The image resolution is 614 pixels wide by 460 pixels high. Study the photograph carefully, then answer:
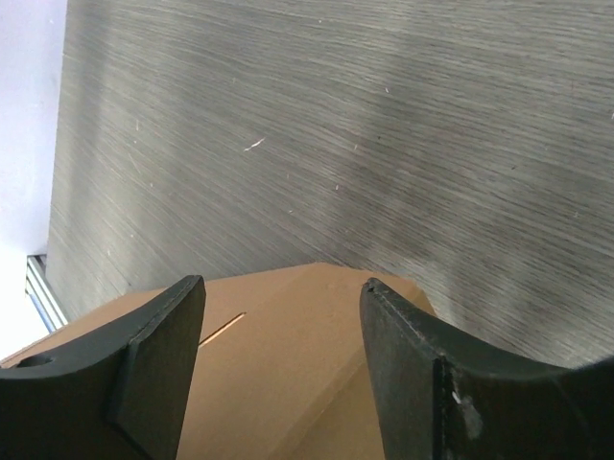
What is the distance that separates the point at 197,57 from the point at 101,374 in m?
0.334

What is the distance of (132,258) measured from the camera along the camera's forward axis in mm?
454

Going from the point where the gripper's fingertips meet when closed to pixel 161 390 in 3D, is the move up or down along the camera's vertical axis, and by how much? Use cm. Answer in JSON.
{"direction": "down", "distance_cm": 1.9}

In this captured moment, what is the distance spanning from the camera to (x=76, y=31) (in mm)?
517

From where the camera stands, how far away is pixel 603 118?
6.68 inches

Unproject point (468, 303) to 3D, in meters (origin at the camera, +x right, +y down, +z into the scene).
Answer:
(0.080, 0.037, 0.210)

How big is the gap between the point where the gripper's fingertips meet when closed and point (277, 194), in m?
0.153

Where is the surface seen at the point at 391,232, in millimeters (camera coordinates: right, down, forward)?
(47, 1, 236)

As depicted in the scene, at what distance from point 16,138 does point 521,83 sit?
0.709m

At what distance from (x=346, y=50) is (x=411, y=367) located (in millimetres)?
208

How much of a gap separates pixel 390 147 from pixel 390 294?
0.131 m

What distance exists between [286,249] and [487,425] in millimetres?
238

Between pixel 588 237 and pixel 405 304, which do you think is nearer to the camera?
pixel 405 304

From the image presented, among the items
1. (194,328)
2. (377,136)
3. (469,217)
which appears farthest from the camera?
(377,136)

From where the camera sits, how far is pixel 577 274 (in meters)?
0.178

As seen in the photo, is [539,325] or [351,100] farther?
[351,100]

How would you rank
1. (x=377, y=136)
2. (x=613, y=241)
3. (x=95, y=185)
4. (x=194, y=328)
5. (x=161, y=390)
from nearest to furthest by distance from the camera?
(x=161, y=390) < (x=194, y=328) < (x=613, y=241) < (x=377, y=136) < (x=95, y=185)

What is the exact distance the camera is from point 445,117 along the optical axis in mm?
211

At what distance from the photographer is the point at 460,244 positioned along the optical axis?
211 mm

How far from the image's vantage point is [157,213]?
410 millimetres

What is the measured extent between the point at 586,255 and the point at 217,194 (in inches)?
10.07

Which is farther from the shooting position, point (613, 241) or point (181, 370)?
point (613, 241)

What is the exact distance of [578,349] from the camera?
0.590ft

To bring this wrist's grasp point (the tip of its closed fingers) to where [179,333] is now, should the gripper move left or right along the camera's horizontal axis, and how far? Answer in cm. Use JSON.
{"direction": "left", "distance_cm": 2.6}

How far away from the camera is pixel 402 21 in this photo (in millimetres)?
223

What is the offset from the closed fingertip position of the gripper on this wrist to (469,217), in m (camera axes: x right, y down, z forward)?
(0.089, -0.026, 0.058)

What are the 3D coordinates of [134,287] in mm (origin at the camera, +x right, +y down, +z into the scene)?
(-194, 64, 457)
